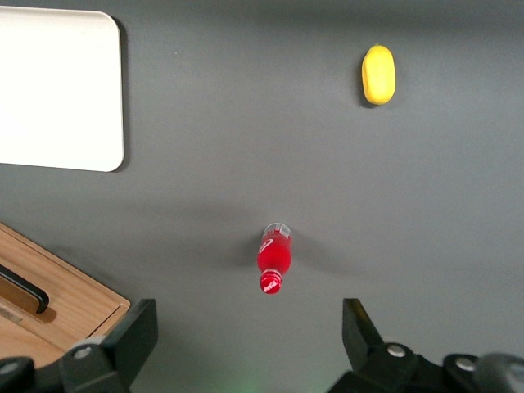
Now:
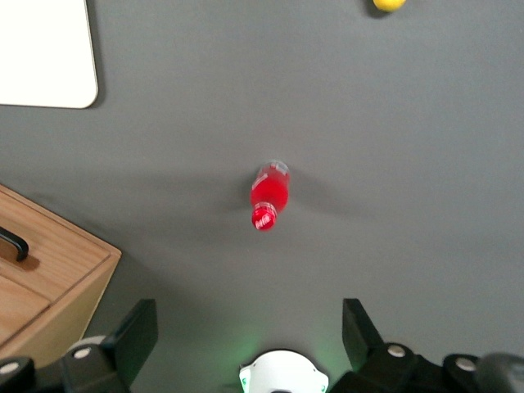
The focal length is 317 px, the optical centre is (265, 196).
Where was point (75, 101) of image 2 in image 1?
[102, 166]
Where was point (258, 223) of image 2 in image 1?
[266, 288]
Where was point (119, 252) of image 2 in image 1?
[128, 303]
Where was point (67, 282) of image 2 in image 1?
[81, 333]
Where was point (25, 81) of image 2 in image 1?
[59, 147]
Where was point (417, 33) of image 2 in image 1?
[403, 121]
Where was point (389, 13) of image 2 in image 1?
[378, 105]
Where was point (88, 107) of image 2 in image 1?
[112, 171]
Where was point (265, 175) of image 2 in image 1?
[271, 241]
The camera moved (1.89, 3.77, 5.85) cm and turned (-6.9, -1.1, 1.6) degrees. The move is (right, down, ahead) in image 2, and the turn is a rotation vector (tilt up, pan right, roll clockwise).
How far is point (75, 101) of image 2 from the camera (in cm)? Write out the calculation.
In image 1: (102, 166)
Lens distortion: small
Without the rotation = (102, 166) rotated by (6.9, 1.1, -1.6) degrees = (105, 132)
Parallax in y = 132 - 101 = 31 px
Pixels from centre = 132 - 196 = -64 px
Depth = (focal length * move down - pixels from centre * move ahead) / parallax = (317 * 3.77 - (-64) * 5.85) / 31 = (1195.09 - (-374.4)) / 31 = 1569.49 / 31 = 50.6 cm
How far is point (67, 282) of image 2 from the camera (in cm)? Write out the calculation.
In image 1: (81, 333)
Lens distortion: small
Without the rotation = (81, 333) rotated by (6.9, 1.1, -1.6) degrees = (100, 293)
Parallax in x = 100 - 67 = 33 px
Pixels from centre = 100 - 265 = -165 px
Depth = (focal length * move right - pixels from centre * move ahead) / parallax = (317 * 1.89 - (-165) * 5.85) / 33 = (599.13 - (-965.25)) / 33 = 1564.38 / 33 = 47.4 cm
